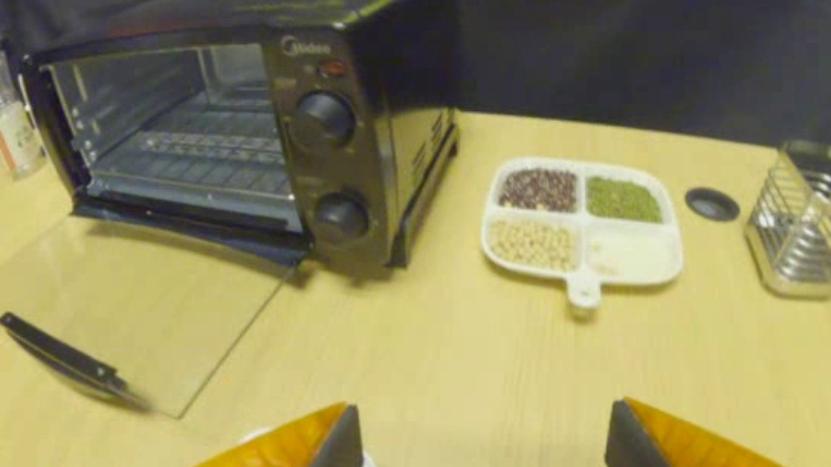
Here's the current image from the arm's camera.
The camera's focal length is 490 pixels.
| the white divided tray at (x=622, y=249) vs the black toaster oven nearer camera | white divided tray |
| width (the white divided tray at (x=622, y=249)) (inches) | 6.2 |
